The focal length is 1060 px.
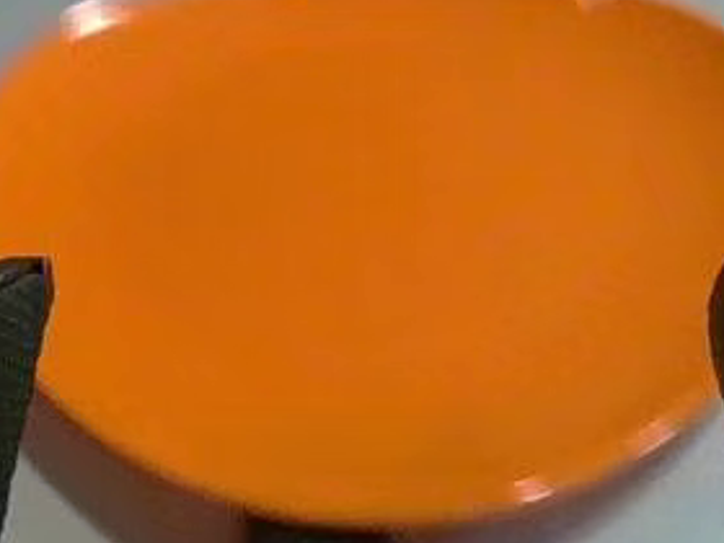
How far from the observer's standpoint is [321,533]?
7.82 inches

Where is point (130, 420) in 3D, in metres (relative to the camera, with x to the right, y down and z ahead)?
(-0.047, 0.030, 0.213)

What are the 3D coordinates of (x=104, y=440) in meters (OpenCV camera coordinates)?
(-0.050, 0.033, 0.207)

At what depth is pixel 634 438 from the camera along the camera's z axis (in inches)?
8.14

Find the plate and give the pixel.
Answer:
[373, 234]

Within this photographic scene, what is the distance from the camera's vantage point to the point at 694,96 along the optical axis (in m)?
0.304

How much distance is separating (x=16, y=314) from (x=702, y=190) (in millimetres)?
219

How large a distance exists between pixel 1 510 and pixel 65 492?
0.127 m

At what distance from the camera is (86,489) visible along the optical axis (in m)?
0.214

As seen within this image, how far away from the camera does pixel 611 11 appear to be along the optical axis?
335 millimetres

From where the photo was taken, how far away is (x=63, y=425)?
226mm

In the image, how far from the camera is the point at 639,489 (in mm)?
213

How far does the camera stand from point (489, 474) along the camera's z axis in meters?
0.203
